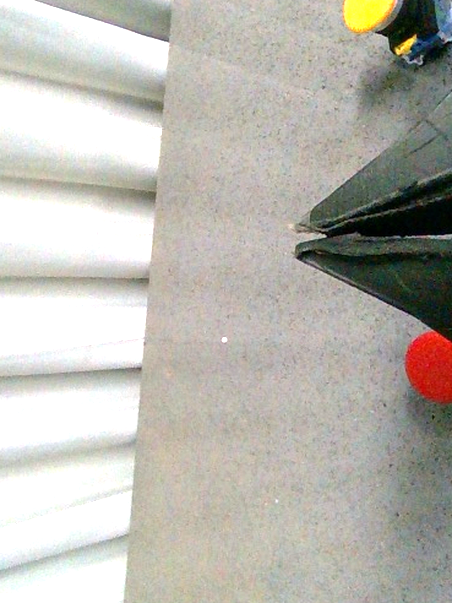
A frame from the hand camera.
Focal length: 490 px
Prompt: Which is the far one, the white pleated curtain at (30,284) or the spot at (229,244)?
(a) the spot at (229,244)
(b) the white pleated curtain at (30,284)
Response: b

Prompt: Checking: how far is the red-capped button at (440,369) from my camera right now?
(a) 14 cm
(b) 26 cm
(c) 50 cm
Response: b

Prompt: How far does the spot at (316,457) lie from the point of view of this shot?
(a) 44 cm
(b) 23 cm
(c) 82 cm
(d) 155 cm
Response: a

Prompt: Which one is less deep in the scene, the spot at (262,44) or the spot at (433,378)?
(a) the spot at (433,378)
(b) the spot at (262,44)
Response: a

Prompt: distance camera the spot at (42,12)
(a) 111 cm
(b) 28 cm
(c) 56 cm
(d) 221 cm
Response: c

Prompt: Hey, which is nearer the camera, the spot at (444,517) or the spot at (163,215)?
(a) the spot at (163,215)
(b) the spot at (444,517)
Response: b

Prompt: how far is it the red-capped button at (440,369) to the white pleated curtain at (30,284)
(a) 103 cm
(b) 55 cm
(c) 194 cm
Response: b

